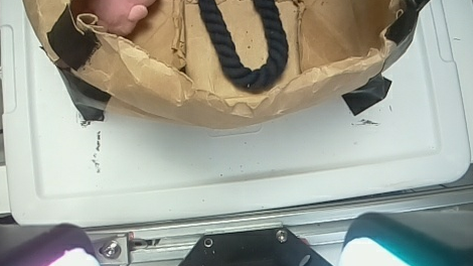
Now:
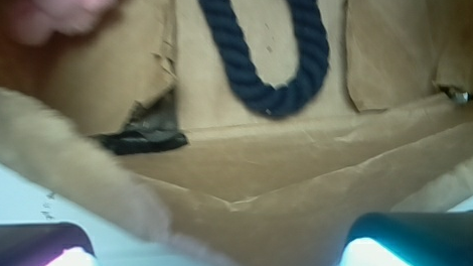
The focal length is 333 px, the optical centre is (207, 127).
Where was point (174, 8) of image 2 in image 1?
[185, 20]
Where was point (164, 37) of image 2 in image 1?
[178, 38]
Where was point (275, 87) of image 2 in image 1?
[252, 69]
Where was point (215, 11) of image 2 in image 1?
[212, 21]
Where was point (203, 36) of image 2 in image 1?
[204, 38]
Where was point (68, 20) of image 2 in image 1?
[117, 25]
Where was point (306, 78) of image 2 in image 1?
[272, 63]
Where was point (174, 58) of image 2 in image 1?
[185, 52]
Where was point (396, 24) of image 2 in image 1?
[333, 28]
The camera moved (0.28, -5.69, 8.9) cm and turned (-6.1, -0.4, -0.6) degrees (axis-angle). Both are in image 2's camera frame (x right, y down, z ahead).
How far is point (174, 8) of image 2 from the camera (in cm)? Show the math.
Same point in image 1: (185, 20)
Lens distortion: small
With the camera's turn undone = (185, 20) rotated by (6.1, 0.4, 0.6) degrees = (188, -21)
Parallax in y = -21 - 8 = -29 px
Pixels from centre = -21 - 127 = -148 px
Depth = (focal length × move down - pixels from centre × move ahead) / parallax = (333 × (-5.69) - (-148) × 8.9) / (-29) = (-1894.77 - (-1317.2)) / (-29) = -577.57 / (-29) = 19.9 cm
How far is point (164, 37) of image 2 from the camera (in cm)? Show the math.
Same point in image 1: (178, 38)
Lens distortion: small
With the camera's turn undone = (178, 38) rotated by (6.1, 0.4, 0.6) degrees = (181, -1)
Parallax in y = -1 - 37 = -38 px
Pixels from centre = -1 - 127 = -128 px
Depth = (focal length × move down - pixels from centre × move ahead) / parallax = (333 × (-5.69) - (-128) × 8.9) / (-38) = (-1894.77 - (-1139.2)) / (-38) = -755.57 / (-38) = 19.9 cm
